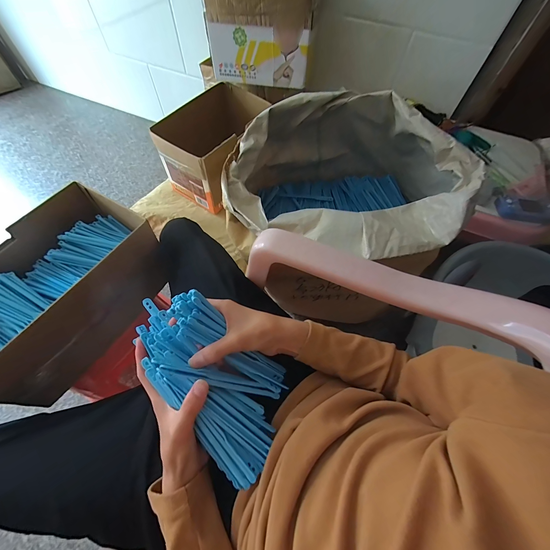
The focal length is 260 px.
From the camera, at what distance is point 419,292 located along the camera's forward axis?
1.094 feet

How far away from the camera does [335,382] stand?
32.0 cm

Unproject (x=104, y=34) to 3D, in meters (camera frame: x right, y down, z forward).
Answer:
(-0.780, -1.102, 1.173)

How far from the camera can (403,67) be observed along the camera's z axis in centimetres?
82.5

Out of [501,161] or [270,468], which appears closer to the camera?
[270,468]

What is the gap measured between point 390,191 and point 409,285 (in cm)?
37.3

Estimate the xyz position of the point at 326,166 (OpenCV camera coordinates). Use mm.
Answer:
(129, -271, 640)

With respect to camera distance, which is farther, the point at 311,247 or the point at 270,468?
the point at 311,247

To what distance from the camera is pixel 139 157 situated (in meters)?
1.312

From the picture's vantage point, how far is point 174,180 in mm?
877

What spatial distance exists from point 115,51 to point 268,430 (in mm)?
1723

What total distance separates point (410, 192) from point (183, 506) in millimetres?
698

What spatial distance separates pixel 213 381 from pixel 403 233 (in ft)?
1.131

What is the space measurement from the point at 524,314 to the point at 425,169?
35.2cm

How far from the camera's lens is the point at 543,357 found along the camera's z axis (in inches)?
9.68

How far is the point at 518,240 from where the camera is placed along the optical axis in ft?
2.222

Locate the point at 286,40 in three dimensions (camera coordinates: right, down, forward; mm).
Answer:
(32, -662, 724)

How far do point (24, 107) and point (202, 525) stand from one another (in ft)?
7.300

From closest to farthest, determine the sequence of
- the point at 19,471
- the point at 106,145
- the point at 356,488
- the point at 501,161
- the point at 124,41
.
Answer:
the point at 356,488
the point at 19,471
the point at 501,161
the point at 124,41
the point at 106,145

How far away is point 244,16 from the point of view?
69.5 centimetres

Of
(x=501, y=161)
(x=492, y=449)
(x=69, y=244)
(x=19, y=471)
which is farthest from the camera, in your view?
(x=501, y=161)

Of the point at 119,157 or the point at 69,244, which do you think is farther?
the point at 119,157

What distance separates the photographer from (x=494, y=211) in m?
0.648
